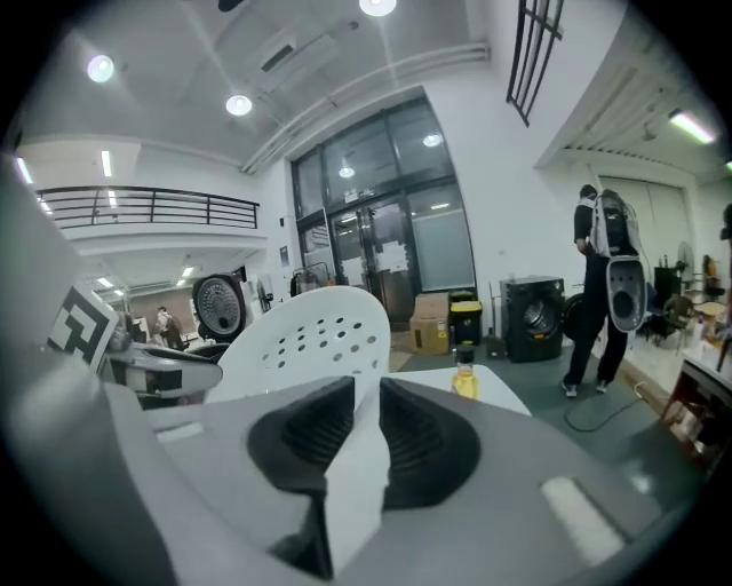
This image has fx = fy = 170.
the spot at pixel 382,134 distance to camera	8.7 feet
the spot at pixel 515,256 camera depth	6.3 feet
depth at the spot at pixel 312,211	12.0 feet
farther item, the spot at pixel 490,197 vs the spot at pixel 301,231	the spot at pixel 301,231
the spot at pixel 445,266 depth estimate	8.7 feet
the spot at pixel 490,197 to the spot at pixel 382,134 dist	7.8 feet
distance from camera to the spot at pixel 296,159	11.8 feet
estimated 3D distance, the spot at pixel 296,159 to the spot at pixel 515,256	16.9 feet
